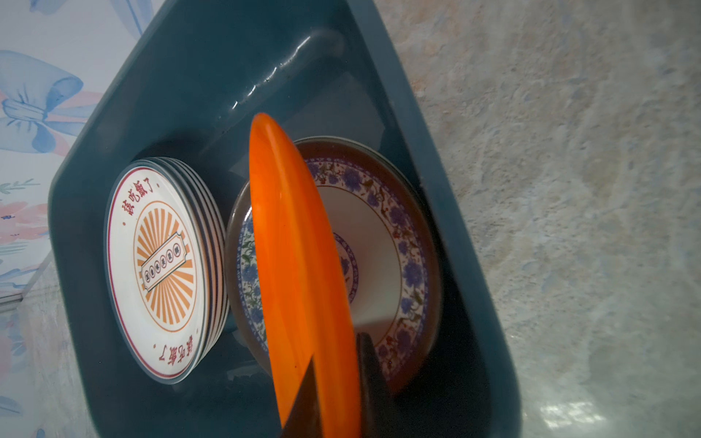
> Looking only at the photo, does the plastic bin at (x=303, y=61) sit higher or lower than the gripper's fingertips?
higher
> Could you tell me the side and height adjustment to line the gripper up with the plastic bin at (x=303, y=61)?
left 24 mm / up 103 mm
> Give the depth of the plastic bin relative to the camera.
approximately 171 mm
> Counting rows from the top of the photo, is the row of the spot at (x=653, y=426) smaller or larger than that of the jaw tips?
larger
